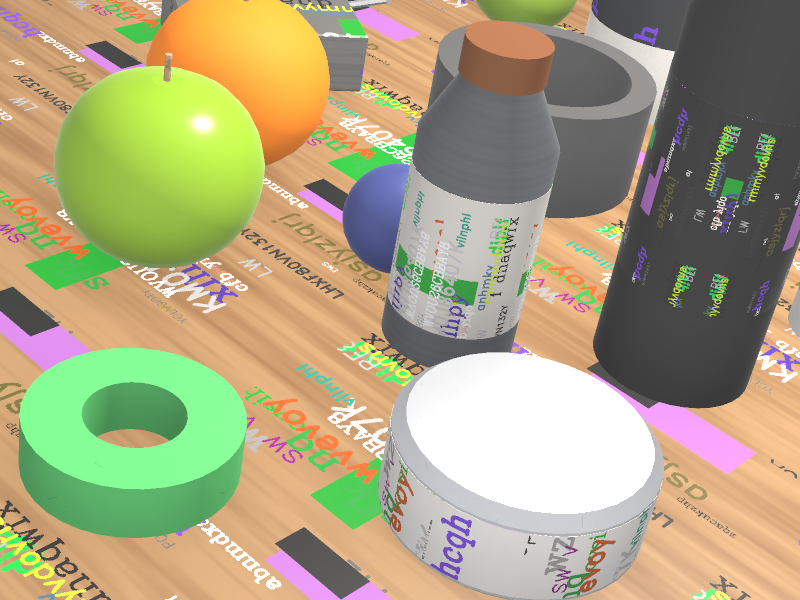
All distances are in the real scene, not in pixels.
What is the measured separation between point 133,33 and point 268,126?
166 mm

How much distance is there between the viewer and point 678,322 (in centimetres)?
50.5

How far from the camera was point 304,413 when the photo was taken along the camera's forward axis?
48.5cm

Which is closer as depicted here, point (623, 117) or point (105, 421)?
point (105, 421)

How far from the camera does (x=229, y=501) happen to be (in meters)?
0.443

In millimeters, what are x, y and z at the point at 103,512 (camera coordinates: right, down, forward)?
(-86, 62, 418)

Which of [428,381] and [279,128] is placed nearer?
[428,381]

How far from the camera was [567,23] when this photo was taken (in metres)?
0.816

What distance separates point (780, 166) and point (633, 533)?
132 millimetres

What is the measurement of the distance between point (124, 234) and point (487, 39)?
14.5cm

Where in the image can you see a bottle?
(474,200)

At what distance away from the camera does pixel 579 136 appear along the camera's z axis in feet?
1.980

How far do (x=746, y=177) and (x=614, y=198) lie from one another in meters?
0.167

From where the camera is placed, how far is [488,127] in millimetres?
471

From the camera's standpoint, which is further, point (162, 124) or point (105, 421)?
point (162, 124)

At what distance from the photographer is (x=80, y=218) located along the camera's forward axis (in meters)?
0.515

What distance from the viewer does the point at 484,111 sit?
47.1 cm

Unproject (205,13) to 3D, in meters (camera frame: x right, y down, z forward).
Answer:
(-0.078, -0.115, 0.580)
